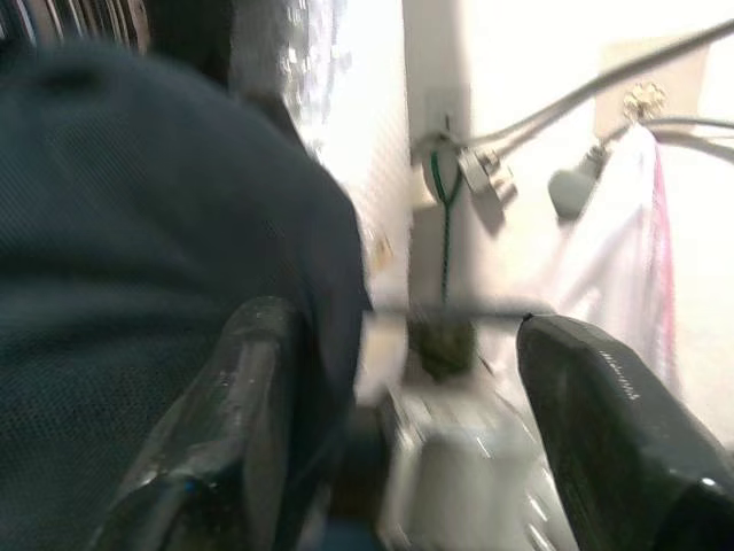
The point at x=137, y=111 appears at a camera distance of 97 millimetres.
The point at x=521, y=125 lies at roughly 450 millimetres from the camera.
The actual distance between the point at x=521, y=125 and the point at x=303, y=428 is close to 431 millimetres.
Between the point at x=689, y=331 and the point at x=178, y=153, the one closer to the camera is the point at x=178, y=153.
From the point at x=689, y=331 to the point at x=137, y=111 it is 461 millimetres.
